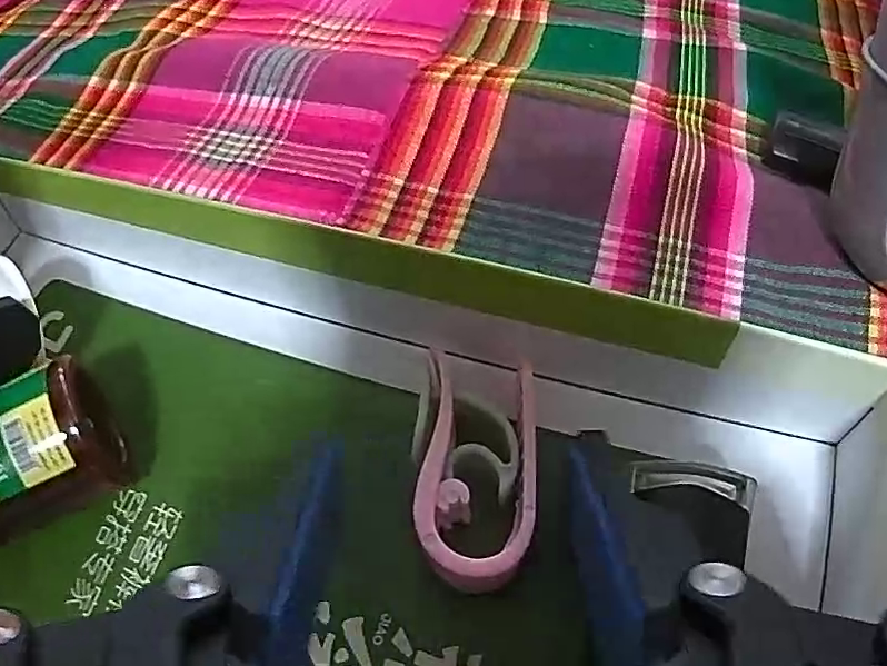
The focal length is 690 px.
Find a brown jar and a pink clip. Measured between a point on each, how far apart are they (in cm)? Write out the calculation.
Brown jar: at (35, 448), depth ≈ 11.3 cm
Pink clip: at (509, 458), depth ≈ 12.2 cm
Gap across the image ≈ 9.1 cm
Depth gap = 12.2 − 11.3 = 0.9 cm
Straight-line distance = √(gap across the image² + depth gap²) = √(9.1² + 0.9²) = 9.1 cm
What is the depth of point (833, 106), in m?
0.203
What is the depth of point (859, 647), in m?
0.066
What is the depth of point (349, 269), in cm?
13.9
